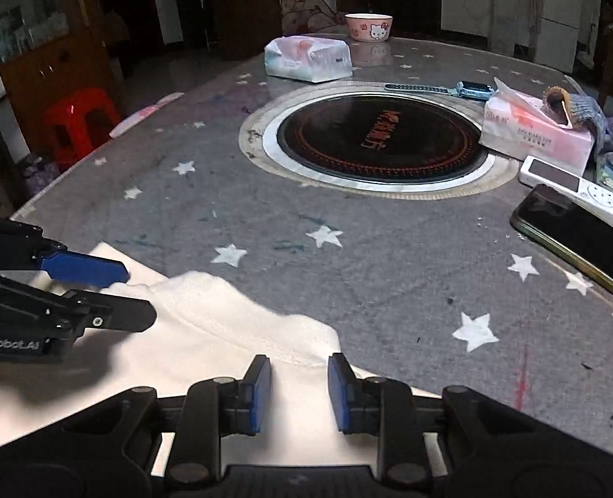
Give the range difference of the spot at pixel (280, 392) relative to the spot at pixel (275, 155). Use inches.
-8.4 inches
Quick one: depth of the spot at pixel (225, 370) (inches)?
5.9 inches
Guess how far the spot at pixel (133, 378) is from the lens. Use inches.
5.9 inches
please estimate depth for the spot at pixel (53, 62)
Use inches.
57.8 inches
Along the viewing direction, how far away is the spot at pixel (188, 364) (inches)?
6.1 inches
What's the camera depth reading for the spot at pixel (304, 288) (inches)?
8.8 inches
